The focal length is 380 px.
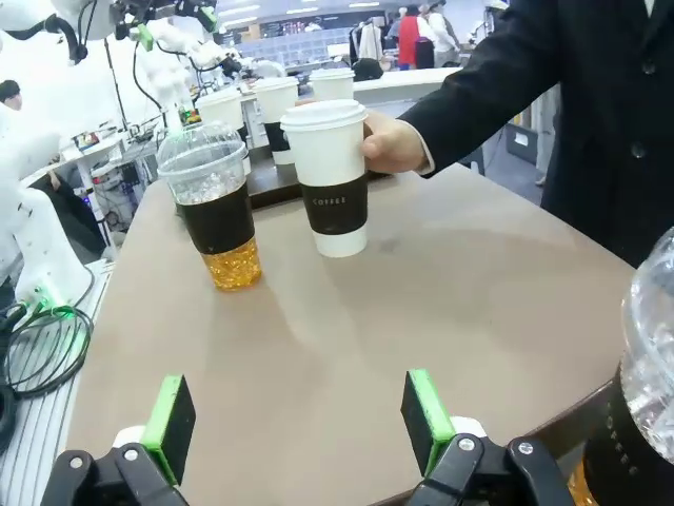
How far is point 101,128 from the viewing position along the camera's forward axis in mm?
1960

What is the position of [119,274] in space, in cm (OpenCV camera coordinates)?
(-30.6, 1.6, 47.7)

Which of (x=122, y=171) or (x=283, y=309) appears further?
(x=122, y=171)

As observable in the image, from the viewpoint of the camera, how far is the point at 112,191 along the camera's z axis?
244.2 centimetres

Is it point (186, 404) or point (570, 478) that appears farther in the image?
point (570, 478)

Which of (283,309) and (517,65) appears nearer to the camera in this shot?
(283,309)

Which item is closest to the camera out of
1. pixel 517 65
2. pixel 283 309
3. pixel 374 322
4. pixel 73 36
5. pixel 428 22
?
pixel 374 322

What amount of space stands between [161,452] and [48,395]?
584mm

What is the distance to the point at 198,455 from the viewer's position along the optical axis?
0.780 ft

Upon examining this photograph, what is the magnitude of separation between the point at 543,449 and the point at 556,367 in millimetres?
204

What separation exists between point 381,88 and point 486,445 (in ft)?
6.457

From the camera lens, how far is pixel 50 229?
615mm

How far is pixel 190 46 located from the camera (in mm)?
2003

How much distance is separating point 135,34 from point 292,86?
1.118 ft

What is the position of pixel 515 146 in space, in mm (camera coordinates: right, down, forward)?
(1655, -1089, 3187)

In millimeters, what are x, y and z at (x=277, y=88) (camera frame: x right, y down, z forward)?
(-111, -321, 647)

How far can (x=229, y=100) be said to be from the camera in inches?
24.55

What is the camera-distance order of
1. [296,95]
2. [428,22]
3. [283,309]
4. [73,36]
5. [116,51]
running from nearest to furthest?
1. [283,309]
2. [73,36]
3. [296,95]
4. [116,51]
5. [428,22]

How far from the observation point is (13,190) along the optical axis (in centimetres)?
52.1

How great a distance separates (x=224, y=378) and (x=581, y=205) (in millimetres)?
501

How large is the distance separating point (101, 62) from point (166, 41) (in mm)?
506

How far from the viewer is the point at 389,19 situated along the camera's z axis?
5557mm

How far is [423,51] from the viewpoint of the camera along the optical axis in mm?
4796
